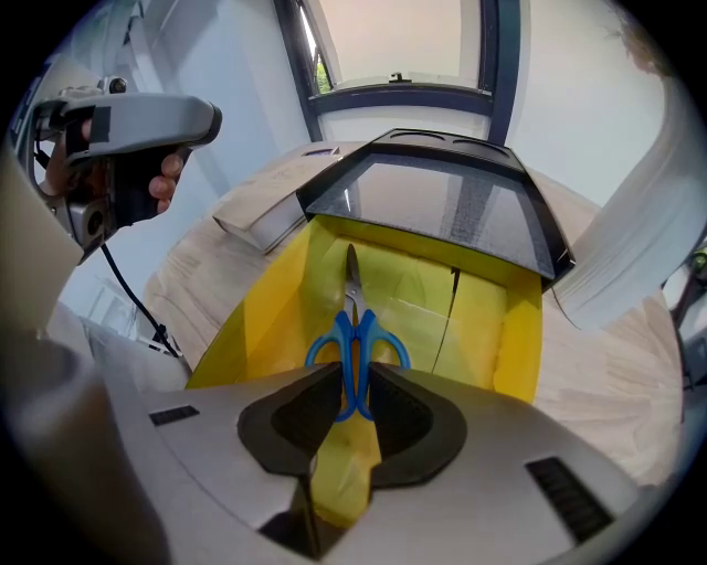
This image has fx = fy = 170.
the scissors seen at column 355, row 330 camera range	13 cm
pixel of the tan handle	Tan handle not visible
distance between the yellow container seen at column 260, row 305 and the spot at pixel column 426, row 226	14 cm
